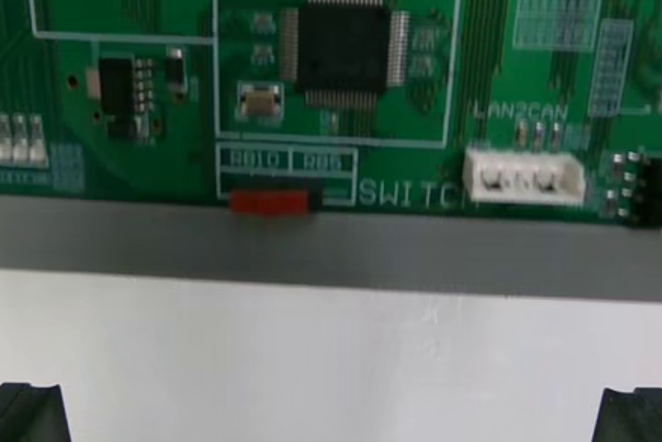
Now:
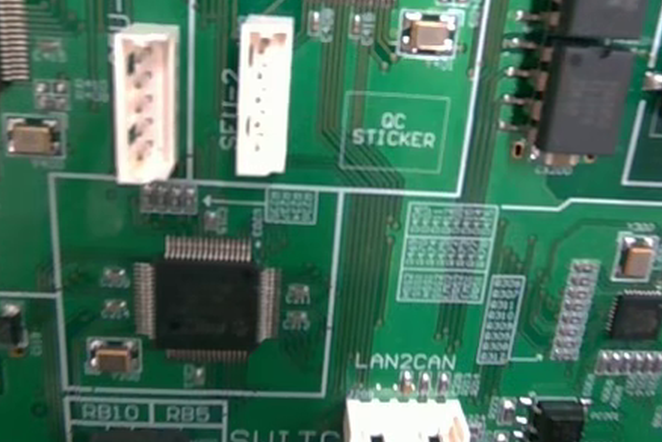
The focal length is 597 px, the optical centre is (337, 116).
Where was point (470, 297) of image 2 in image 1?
[581, 44]
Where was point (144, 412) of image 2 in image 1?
[284, 159]
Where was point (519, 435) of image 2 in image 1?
[627, 193]
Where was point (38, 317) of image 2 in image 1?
[197, 62]
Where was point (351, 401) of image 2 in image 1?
[470, 150]
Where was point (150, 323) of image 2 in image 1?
[292, 66]
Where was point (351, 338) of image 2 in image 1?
[470, 85]
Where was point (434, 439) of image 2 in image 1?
[548, 185]
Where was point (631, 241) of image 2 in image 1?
out of view
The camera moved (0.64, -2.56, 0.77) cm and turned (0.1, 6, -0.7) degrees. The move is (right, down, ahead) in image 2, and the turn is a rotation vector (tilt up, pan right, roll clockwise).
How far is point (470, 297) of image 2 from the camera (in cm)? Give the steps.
Same point in image 1: (581, 44)
Lens distortion: small
With the camera's turn undone = (581, 44) rotated by (-0.1, -6, 0.7) degrees = (512, 50)
Shift in y = 50 - 297 = -247 px
Pixels from centre = 50 - 116 = -66 px
Depth = (focal length * move down - pixels from centre * move ahead) / shift = (597 * (-2.56) - (-66) * 0.77) / (-247) = (-1528.32 - (-50.82)) / (-247) = -1477.5 / (-247) = 6.0 cm
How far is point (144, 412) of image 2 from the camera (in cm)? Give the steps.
Same point in image 1: (284, 159)
Lens distortion: small
With the camera's turn undone = (284, 159) rotated by (-0.1, -6, 0.7) degrees = (220, 160)
Shift in y = 160 - 412 = -252 px
Pixels from centre = 160 - 116 = 44 px
Depth = (focal length * move down - pixels from centre * move ahead) / shift = (597 * (-2.56) - 44 * 0.77) / (-252) = (-1528.32 - 33.88) / (-252) = -1562.2 / (-252) = 6.2 cm
